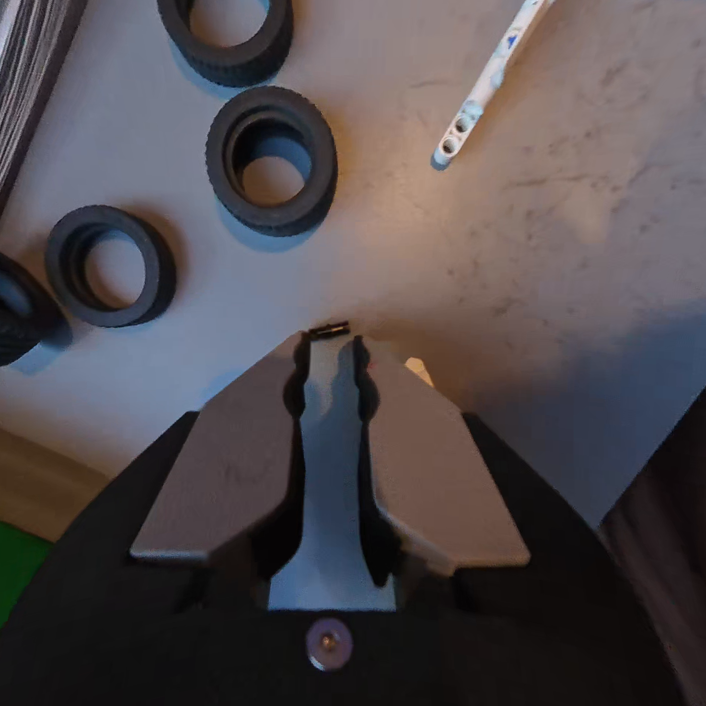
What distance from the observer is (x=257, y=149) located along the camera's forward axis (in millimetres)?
146

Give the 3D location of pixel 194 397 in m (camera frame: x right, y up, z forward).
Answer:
(-0.068, -0.020, 0.158)

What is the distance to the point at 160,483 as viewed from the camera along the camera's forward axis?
0.239ft

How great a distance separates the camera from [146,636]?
47 millimetres

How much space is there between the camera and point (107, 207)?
0.133 metres

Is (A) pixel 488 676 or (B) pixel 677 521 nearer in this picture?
(A) pixel 488 676

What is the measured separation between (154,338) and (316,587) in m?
0.133

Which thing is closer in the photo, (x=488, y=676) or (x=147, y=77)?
(x=488, y=676)

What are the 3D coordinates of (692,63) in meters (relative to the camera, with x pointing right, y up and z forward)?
(0.121, 0.103, 0.153)

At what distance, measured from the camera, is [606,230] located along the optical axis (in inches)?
6.28

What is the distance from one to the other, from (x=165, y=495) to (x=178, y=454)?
0.011m

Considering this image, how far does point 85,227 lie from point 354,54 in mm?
115

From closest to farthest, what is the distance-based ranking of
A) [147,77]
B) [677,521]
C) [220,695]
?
[220,695]
[147,77]
[677,521]

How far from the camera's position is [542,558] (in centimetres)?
6.4

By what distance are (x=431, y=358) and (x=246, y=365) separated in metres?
0.077

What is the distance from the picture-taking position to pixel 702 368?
0.169m

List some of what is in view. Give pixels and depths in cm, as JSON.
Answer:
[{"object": "long white holed beam", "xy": [515, 39], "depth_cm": 13.5}, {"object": "small black pin", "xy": [329, 328], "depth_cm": 15.4}]

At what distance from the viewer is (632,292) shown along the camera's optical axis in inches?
6.44
